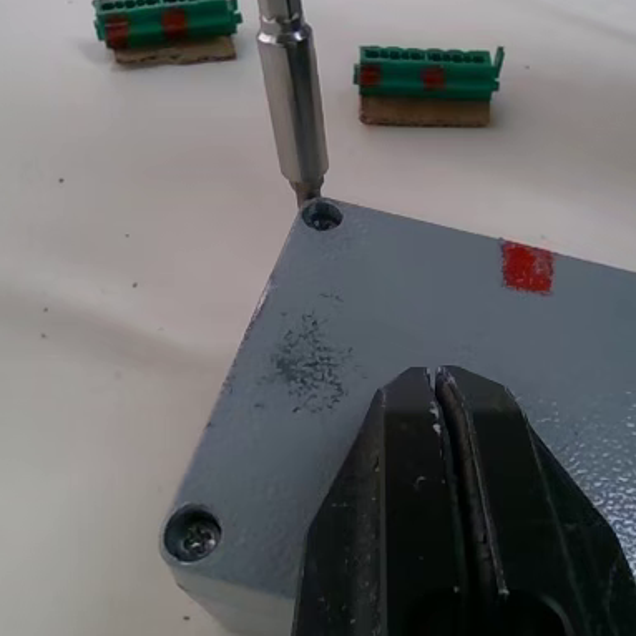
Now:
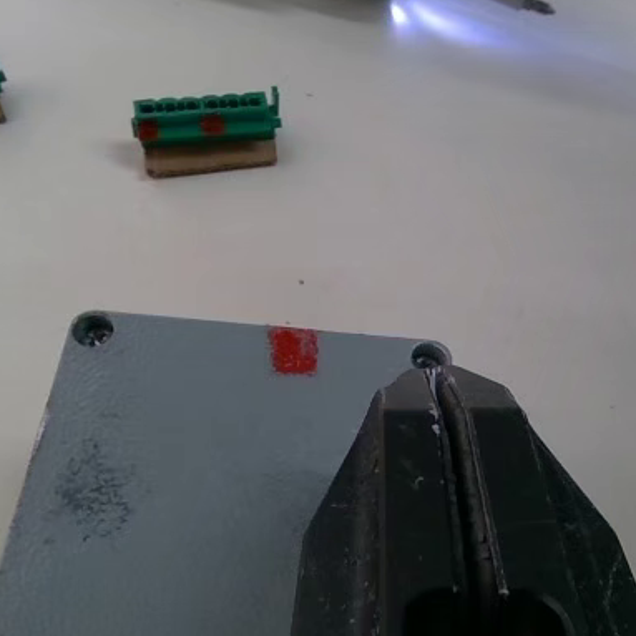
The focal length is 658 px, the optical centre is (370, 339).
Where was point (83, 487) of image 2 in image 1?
[299, 360]
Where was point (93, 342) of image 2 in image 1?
[320, 229]
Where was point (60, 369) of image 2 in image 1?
[287, 247]
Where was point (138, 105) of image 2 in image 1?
[364, 50]
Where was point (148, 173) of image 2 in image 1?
[362, 119]
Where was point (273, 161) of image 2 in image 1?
[484, 124]
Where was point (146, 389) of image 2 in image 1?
[371, 279]
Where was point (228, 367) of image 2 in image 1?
[456, 273]
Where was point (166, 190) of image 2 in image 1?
[379, 137]
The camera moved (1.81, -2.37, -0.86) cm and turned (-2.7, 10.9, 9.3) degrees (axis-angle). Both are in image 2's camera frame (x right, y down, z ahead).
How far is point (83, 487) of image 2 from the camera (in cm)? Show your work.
Same point in image 1: (299, 360)
Lens distortion: small
With the camera's turn undone = (299, 360) rotated by (2.7, -10.9, -9.3) degrees = (171, 351)
Parallax in y = 351 - 487 = -136 px
Pixels from centre = 351 - 339 = 12 px
Depth = (focal length * move down - pixels from centre * move ahead) / parallax = (658 * (-2.37) - 12 * (-0.86)) / (-136) = (-1559.46 - (-10.32)) / (-136) = -1549.14 / (-136) = 11.4 cm
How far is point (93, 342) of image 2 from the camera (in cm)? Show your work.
Same point in image 1: (320, 229)
Lens distortion: small
With the camera's turn undone = (320, 229) rotated by (2.7, -10.9, -9.3) degrees = (169, 213)
Parallax in y = 213 - 342 = -129 px
Pixels from centre = 213 - 339 = -126 px
Depth = (focal length * move down - pixels from centre * move ahead) / parallax = (658 * (-2.37) - (-126) * (-0.86)) / (-129) = (-1559.46 - 108.36) / (-129) = -1667.82 / (-129) = 12.9 cm
